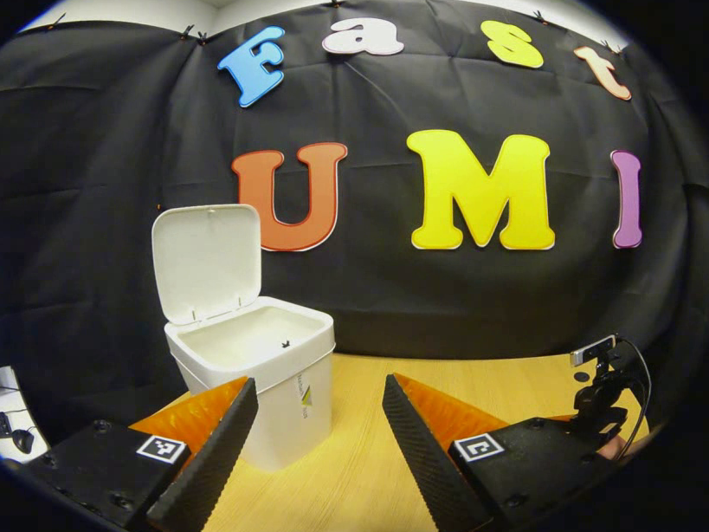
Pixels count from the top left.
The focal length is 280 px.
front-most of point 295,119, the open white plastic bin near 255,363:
The open white plastic bin near 255,363.
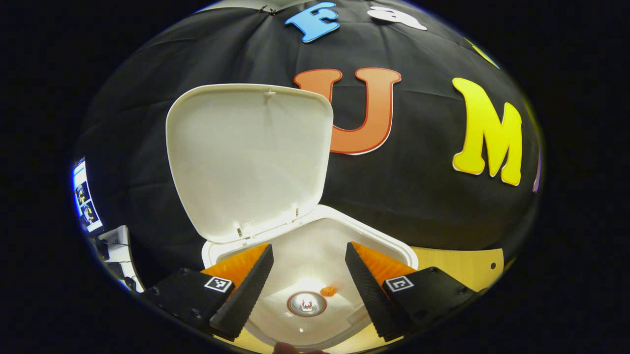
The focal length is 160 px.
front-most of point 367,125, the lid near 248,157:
The lid near 248,157.
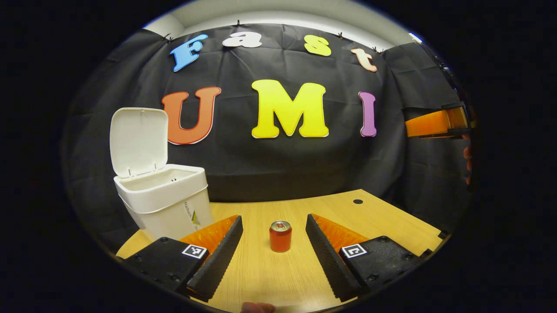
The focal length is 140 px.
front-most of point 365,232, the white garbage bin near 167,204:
The white garbage bin near 167,204.
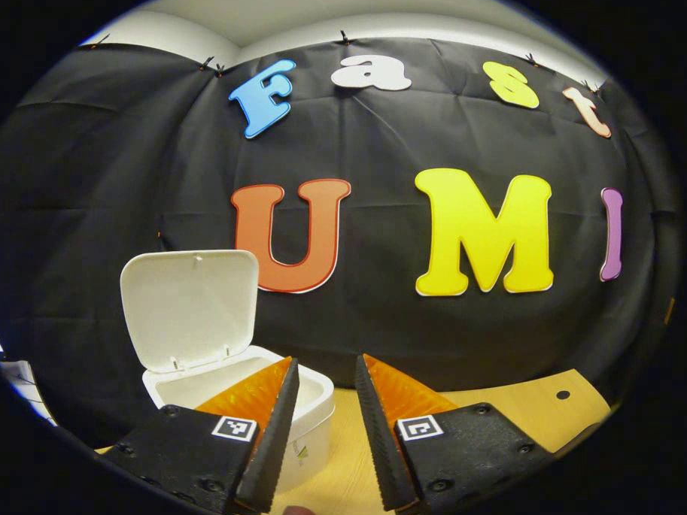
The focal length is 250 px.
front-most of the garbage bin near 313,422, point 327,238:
The garbage bin near 313,422.
